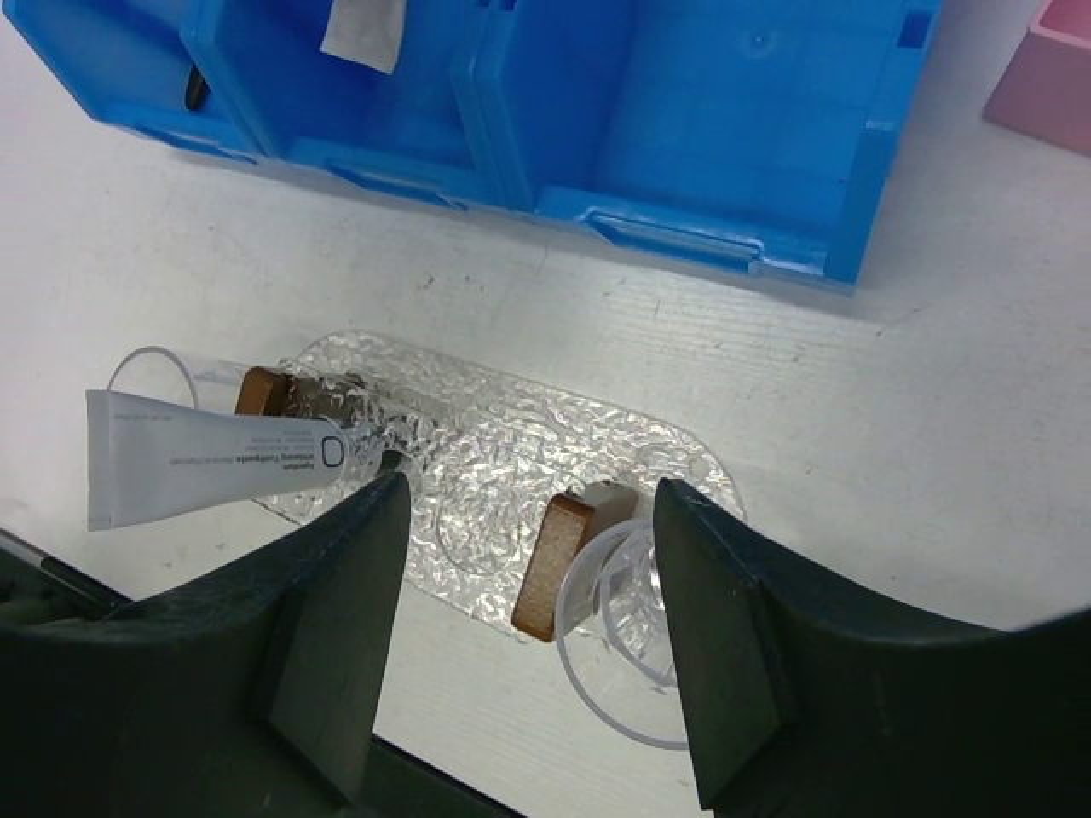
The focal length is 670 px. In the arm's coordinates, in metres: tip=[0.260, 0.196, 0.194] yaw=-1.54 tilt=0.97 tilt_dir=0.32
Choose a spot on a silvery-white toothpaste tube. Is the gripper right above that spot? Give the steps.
Silvery-white toothpaste tube: at (164, 460)
Where the gripper would land: (688, 461)
Offset right in the image ≈ -0.167 m
Offset up in the image ≈ 0.001 m
Image right, in the arm's axes = (cos(yaw), sin(yaw)) = (cos(-1.54), sin(-1.54)) = (0.031, -1.000)
Image up, in the arm's axes = (-sin(yaw), cos(yaw)) = (1.000, 0.031)
Move = offset right · image right + offset up · image up = -0.167 · (0.031, -1.000) + 0.001 · (1.000, 0.031) = (-0.004, 0.167) m
Goal = tip + move = (0.260, 0.196) + (-0.004, 0.167) = (0.256, 0.363) m
Distance to move = √((-0.004)² + 0.167²) = 0.167 m
Lined up (within 0.02 m)? 0.167 ≥ 0.02, so no
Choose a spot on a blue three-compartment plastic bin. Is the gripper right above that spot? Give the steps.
Blue three-compartment plastic bin: at (721, 135)
Where the gripper would land: (688, 461)
Offset right in the image ≈ 0.019 m
Offset up in the image ≈ 0.157 m
Image right, in the arm's axes = (cos(yaw), sin(yaw)) = (cos(-1.54), sin(-1.54)) = (0.031, -1.000)
Image up, in the arm's axes = (-sin(yaw), cos(yaw)) = (1.000, 0.031)
Move = offset right · image right + offset up · image up = 0.019 · (0.031, -1.000) + 0.157 · (1.000, 0.031) = (0.158, -0.014) m
Goal = tip + move = (0.260, 0.196) + (0.158, -0.014) = (0.418, 0.182) m
Distance to move = √(0.158² + (-0.014)²) = 0.159 m
Lined up (within 0.02 m)? 0.159 ≥ 0.02, so no
